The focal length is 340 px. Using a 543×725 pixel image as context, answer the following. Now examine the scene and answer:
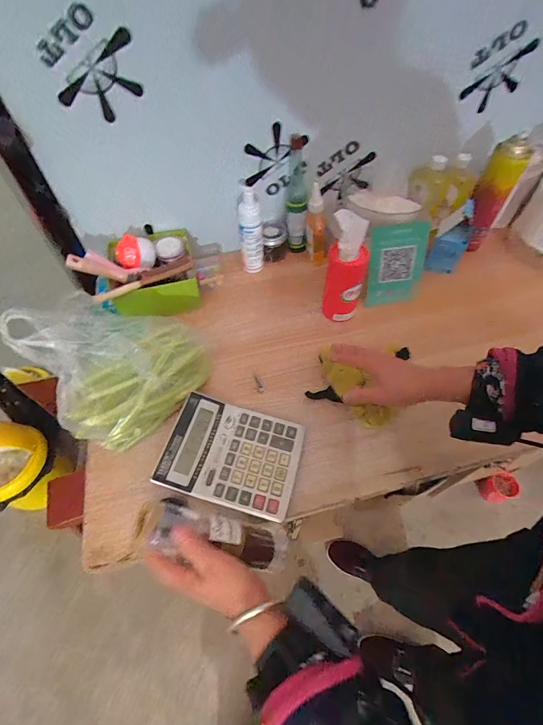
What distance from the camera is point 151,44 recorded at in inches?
24.90

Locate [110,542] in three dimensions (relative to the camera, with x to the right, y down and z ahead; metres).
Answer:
(-0.217, 0.243, 0.460)

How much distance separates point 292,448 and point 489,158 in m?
0.687

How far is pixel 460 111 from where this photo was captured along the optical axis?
0.708 metres

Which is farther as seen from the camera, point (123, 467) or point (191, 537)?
point (123, 467)

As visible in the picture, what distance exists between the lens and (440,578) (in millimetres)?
648

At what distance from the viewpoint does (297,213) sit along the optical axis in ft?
2.337

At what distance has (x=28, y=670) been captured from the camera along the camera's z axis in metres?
0.898

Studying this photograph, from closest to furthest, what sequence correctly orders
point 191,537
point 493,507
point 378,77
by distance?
point 191,537, point 378,77, point 493,507

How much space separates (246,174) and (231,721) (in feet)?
3.914

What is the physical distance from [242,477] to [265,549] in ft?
0.341

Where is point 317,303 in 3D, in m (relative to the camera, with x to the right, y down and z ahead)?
(0.096, -0.122, 0.702)

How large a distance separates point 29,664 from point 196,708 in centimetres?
45.9

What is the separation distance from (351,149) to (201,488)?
0.700 m

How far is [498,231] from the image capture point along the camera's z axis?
2.660 ft

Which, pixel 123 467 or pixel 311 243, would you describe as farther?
pixel 311 243

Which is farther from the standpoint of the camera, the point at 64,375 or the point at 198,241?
the point at 198,241

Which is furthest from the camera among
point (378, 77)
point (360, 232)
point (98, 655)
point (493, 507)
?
point (493, 507)

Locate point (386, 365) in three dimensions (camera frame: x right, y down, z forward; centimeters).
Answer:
(16.0, 0.4, 47.2)

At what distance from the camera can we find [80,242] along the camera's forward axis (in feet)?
2.276

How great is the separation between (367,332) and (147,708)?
1.093 m

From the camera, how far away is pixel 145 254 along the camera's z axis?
26.53 inches

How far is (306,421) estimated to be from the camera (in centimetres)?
56.4
